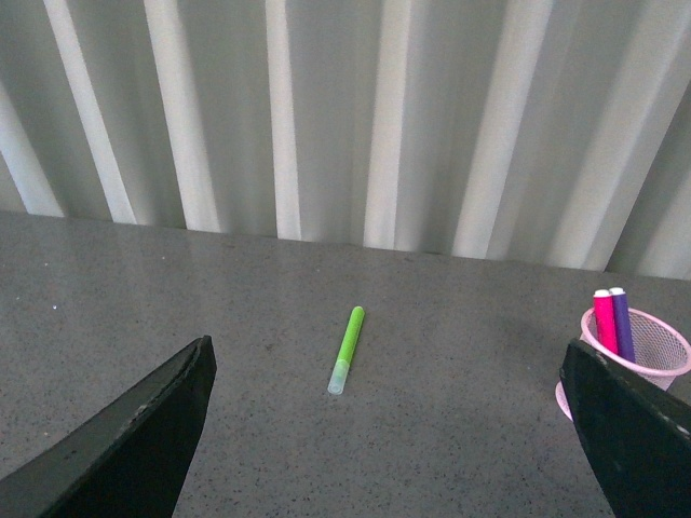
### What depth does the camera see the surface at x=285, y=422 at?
Roughly 16 in from the viewpoint.

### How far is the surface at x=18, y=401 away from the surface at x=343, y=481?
I'd say 13 in.

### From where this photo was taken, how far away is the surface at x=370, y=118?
Depth: 24 in.

